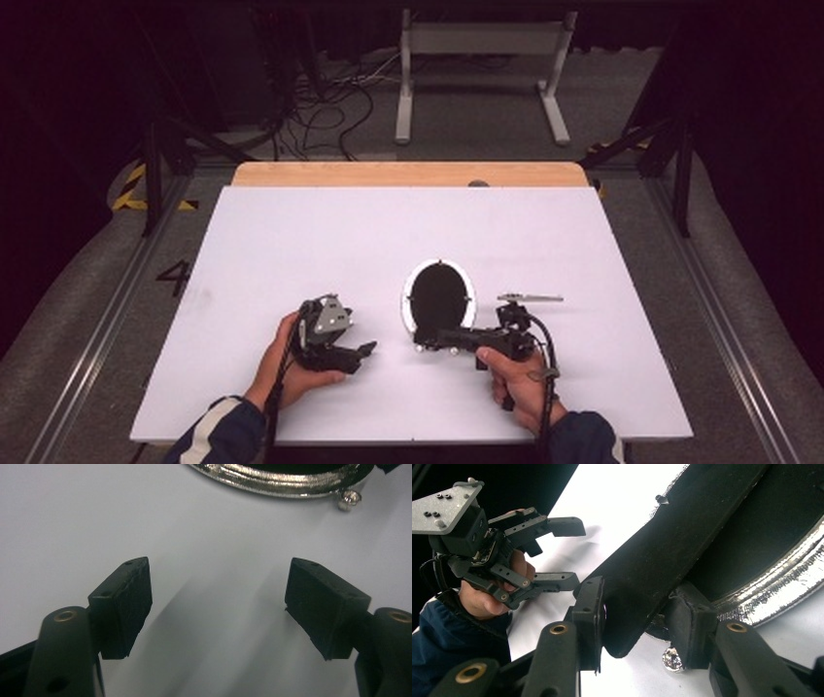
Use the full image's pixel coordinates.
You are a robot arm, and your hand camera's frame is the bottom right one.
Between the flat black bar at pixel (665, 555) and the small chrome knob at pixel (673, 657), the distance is 2.1 inches.
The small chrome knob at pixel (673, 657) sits 4.3 inches from the camera.
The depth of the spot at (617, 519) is 9.1 inches.
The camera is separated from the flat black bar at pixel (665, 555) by 3.8 inches.
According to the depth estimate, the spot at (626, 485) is 10.0 inches from the camera.
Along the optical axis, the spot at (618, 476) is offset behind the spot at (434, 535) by 3.6 inches.
